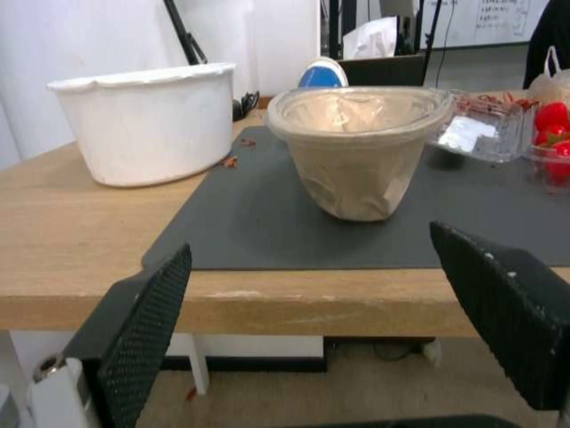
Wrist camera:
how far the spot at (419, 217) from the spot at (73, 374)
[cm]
Around 23.5 centimetres.
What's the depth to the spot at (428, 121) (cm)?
Close to 17.2 centimetres.
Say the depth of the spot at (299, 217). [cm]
The camera is 25.1 centimetres from the spot at (299, 217).
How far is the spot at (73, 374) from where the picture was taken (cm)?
6.1 centimetres from the camera.
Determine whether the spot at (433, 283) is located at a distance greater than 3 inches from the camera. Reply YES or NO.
YES
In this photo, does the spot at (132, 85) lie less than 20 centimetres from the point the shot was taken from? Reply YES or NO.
NO
